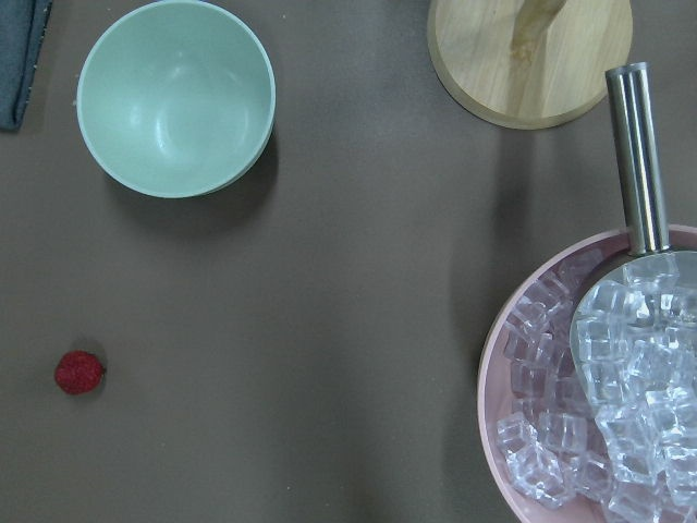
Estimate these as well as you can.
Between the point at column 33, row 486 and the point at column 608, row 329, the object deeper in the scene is the point at column 33, row 486.
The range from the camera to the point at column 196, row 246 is 38.8 centimetres.
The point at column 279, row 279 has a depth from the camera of 38.4 centimetres.
